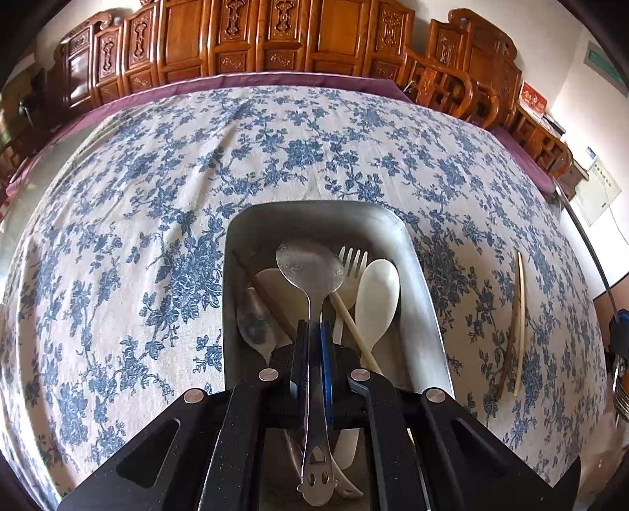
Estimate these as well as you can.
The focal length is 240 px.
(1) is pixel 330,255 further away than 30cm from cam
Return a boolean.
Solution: false
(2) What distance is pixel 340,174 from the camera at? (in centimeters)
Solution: 26.2cm
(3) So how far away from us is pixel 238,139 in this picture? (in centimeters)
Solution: 28.2cm
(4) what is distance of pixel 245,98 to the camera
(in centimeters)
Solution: 35.9cm
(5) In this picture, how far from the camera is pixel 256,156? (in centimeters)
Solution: 26.5cm
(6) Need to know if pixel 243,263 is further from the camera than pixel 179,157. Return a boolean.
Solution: false
